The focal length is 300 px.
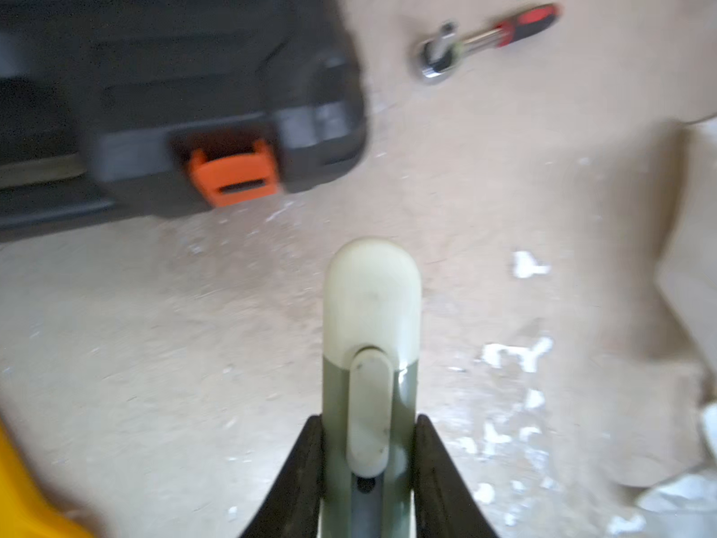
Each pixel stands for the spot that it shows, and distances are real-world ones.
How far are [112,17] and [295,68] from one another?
0.070m

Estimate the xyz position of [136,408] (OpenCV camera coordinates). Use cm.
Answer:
(-12.6, 7.4, 17.8)

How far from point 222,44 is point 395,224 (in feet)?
0.452

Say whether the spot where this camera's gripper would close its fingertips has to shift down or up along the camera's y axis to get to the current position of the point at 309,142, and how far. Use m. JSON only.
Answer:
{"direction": "up", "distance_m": 0.104}

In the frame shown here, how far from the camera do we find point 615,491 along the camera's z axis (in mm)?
240

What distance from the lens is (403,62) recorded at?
231mm

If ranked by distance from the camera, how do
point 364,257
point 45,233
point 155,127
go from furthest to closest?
point 45,233 → point 155,127 → point 364,257

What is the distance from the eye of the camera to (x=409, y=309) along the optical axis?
3.19 inches

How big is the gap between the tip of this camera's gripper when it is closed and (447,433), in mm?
146

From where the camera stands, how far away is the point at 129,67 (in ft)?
0.391

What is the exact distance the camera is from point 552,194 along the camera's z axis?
0.823ft

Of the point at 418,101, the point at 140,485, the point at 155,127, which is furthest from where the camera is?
the point at 418,101

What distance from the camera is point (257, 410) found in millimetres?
191

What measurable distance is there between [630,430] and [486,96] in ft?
0.952

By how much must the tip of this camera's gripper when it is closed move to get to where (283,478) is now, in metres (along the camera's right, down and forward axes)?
(-0.021, -0.004, -0.025)

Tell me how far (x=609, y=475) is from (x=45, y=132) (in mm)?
427

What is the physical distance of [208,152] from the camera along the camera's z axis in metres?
0.134

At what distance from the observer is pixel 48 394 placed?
0.171 m

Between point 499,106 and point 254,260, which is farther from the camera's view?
point 499,106

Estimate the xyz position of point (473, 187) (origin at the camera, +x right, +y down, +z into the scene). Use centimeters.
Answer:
(9.2, -6.1, 23.5)

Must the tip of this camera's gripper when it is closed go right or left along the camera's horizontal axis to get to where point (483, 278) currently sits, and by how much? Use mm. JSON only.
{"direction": "right", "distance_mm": 94}

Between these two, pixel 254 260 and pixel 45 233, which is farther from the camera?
pixel 254 260

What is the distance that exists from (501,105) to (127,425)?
33.6 cm

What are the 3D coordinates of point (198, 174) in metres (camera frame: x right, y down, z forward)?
(-0.071, -0.040, 0.136)

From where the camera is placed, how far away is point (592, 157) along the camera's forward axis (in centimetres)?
26.3

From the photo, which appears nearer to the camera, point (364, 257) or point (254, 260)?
point (364, 257)

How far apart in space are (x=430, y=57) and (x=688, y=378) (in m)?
0.350
